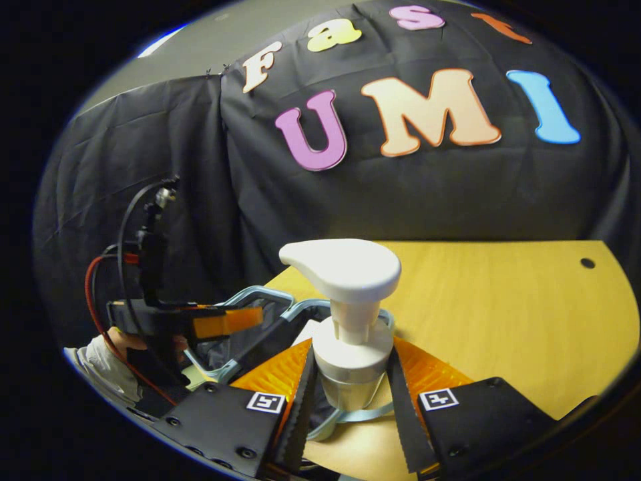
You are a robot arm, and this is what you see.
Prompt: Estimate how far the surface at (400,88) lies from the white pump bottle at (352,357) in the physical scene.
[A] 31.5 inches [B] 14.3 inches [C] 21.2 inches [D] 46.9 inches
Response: A

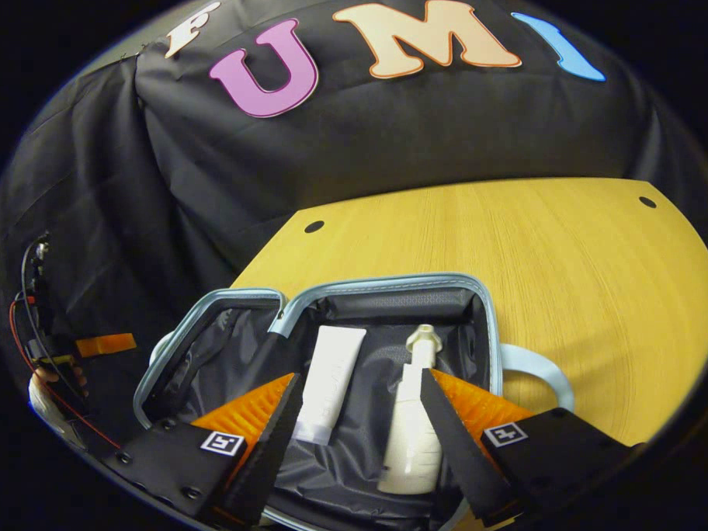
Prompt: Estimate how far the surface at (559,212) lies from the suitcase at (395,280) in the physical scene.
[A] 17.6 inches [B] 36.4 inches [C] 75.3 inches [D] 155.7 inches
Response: A

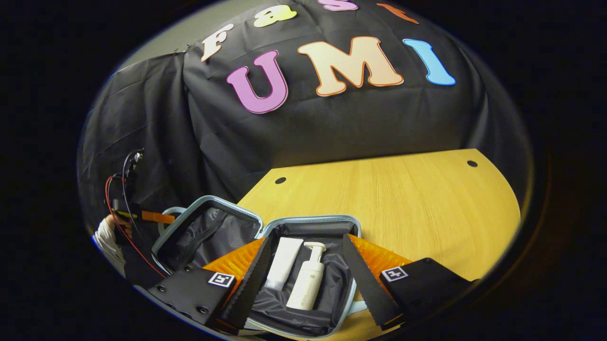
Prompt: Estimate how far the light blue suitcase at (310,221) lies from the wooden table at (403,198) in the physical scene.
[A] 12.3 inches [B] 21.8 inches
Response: A

